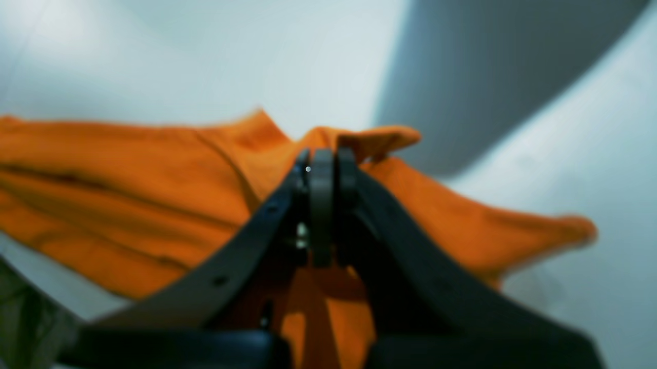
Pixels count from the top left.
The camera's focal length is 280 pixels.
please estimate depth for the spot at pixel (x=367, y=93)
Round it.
approx. 20 centimetres
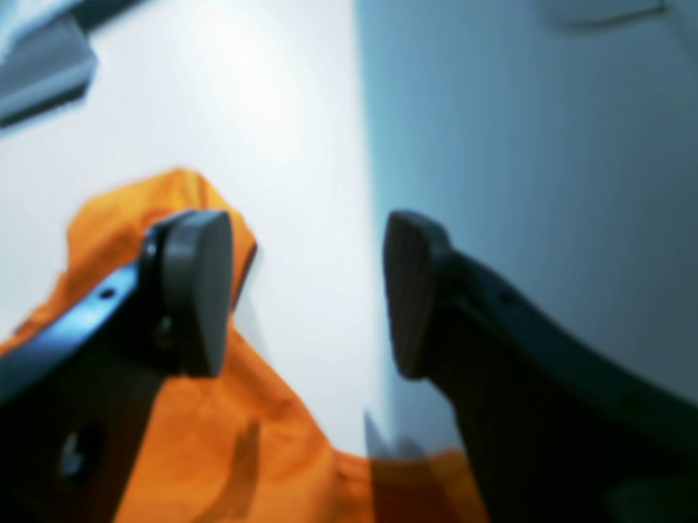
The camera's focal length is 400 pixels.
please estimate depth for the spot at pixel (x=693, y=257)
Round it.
approx. 18 centimetres
